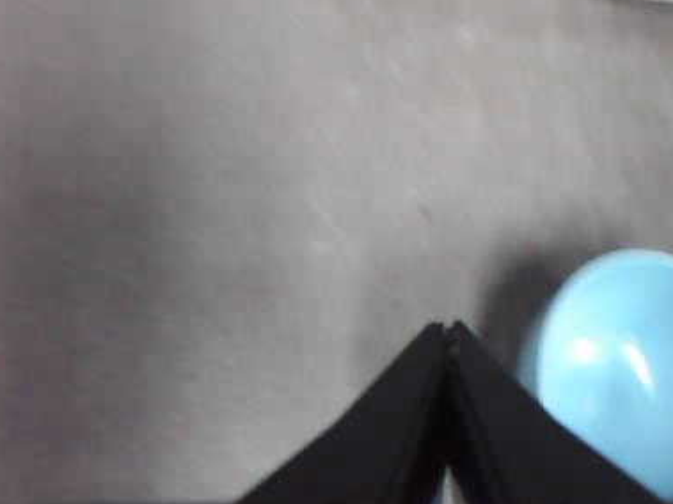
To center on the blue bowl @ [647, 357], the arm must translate right.
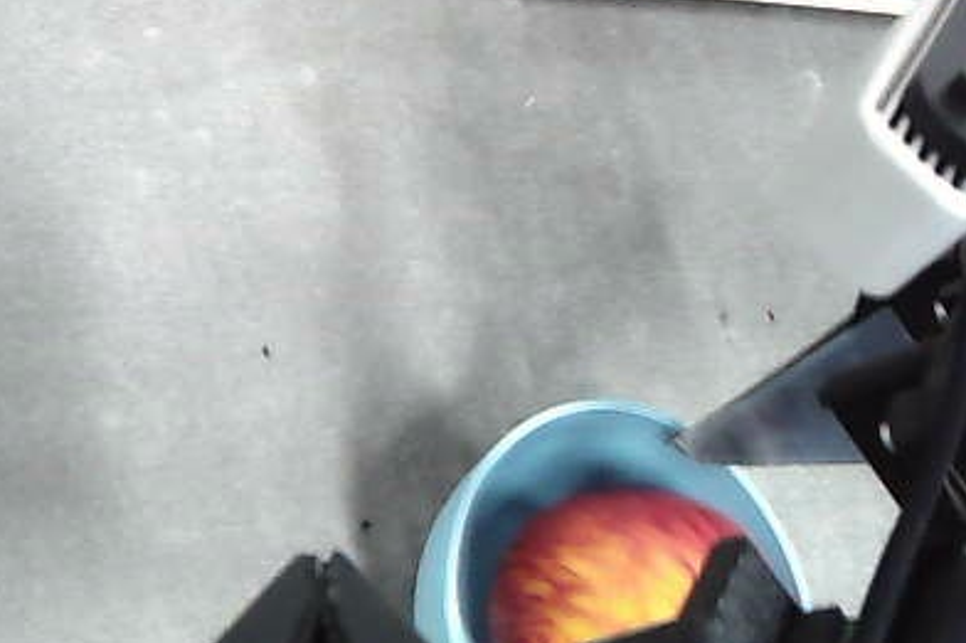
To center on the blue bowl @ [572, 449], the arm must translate right.
